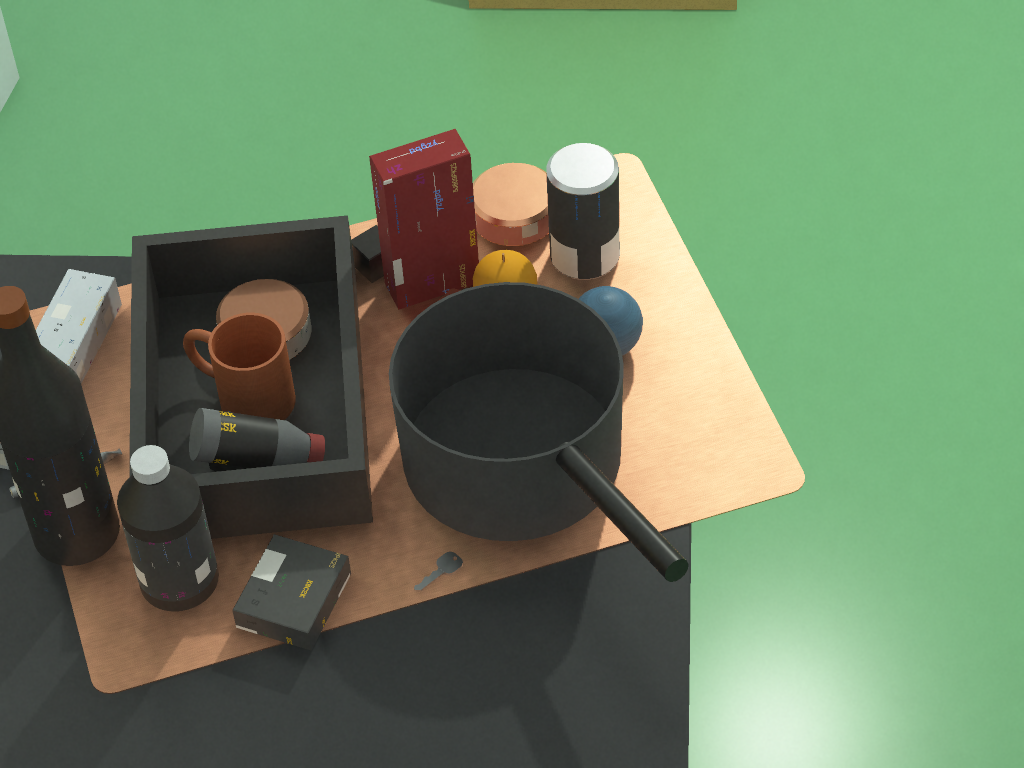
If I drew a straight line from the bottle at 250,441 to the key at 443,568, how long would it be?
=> 20 cm
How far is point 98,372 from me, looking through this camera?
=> 222 cm
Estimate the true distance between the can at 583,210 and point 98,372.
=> 47 cm
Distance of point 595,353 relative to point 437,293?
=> 21 cm
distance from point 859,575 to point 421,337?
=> 107 cm
